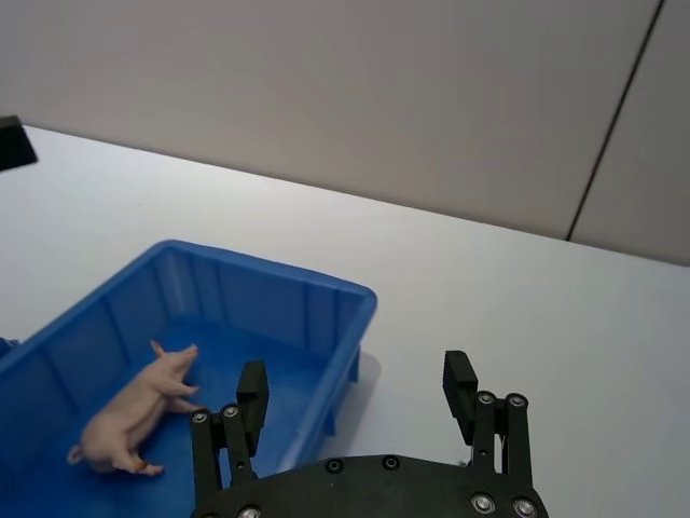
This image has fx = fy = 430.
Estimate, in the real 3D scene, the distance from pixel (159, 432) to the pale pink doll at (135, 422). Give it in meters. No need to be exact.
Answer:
0.03 m
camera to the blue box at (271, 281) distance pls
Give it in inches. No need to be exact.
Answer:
12 in
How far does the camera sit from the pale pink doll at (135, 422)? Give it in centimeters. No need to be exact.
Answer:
25 cm
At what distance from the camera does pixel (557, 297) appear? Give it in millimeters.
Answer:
392 mm
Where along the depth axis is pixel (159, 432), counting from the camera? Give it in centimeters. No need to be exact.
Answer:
27 cm
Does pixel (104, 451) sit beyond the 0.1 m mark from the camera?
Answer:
yep
